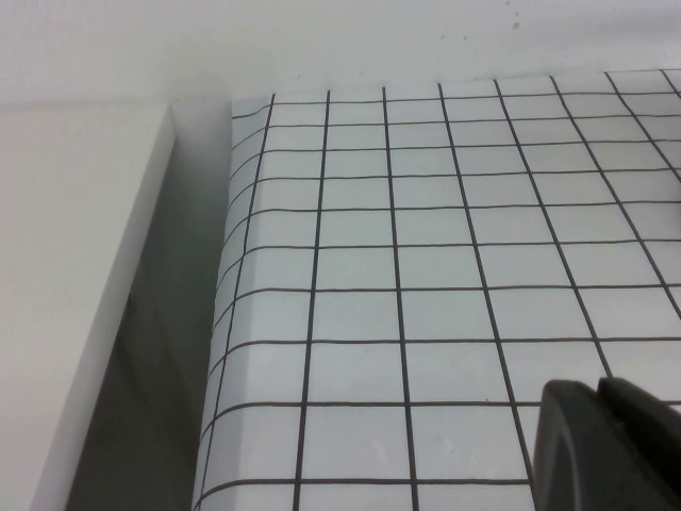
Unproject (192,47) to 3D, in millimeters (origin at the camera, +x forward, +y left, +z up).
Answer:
(543, 121, 182)

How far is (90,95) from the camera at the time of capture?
0.566m

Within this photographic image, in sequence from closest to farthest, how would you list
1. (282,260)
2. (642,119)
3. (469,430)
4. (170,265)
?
1. (469,430)
2. (282,260)
3. (642,119)
4. (170,265)

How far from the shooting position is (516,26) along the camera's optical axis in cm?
54.1

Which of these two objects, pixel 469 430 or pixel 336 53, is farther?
pixel 336 53

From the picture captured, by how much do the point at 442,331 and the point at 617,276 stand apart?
0.368 feet

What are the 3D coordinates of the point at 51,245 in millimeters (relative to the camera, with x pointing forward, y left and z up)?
(419, 185, 12)

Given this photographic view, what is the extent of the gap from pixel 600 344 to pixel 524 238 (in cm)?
8.9

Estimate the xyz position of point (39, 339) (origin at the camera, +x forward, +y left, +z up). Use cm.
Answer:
(35.6, 16.3, -4.1)

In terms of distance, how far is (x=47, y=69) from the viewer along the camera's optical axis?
551mm

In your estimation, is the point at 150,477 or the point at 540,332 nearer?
the point at 540,332

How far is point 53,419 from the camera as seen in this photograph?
0.315 metres

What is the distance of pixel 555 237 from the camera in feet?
1.320

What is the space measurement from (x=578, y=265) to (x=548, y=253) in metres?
0.019

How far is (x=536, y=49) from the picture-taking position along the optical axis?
554 mm

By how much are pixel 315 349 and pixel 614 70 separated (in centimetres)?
40.3

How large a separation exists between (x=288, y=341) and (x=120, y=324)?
0.122m

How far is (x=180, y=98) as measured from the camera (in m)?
0.570

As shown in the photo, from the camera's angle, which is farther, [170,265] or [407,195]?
[170,265]

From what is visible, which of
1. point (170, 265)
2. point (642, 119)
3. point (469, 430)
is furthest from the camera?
point (170, 265)

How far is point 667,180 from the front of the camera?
442mm

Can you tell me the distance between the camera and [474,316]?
0.355 meters

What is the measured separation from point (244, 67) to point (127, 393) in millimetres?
347
